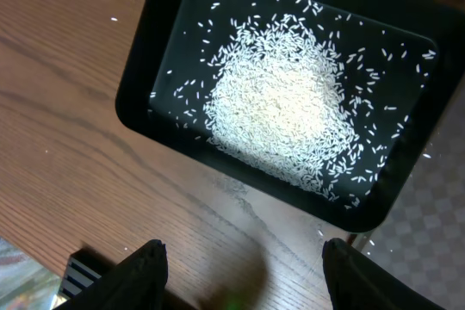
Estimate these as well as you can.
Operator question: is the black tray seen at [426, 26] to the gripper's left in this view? No
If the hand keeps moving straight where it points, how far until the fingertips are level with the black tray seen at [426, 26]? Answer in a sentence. The forward distance from the fingertips along the tool axis to the black tray seen at [426, 26] is 18.1 cm.
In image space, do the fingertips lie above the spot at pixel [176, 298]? Yes.
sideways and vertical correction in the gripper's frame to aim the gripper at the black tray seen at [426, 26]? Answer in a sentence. To line the gripper up with the black tray seen at [426, 26] in its own frame, it should move 15.2 cm right and 6.7 cm up.
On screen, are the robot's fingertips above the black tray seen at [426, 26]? No.
